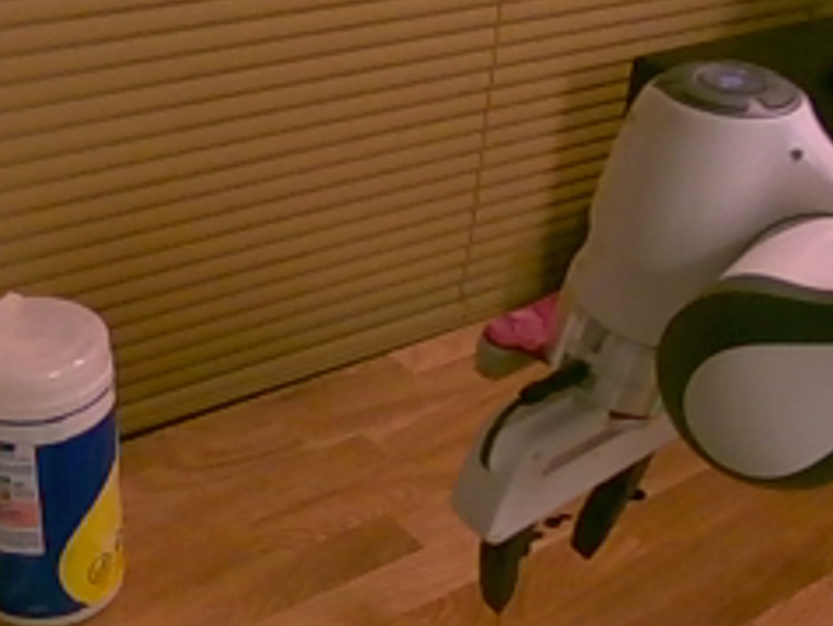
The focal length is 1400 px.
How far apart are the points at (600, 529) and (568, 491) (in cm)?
12.7
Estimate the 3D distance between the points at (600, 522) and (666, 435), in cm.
9.1
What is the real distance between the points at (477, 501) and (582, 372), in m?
0.090
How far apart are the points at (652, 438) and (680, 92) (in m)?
0.235
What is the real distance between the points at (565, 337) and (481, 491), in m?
0.094
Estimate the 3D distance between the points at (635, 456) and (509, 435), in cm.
12.8
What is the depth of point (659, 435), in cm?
82.4
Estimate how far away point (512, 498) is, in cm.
73.5
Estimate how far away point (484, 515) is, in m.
0.751
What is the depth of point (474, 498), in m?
0.753
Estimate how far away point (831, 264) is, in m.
0.614
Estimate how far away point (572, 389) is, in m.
0.733
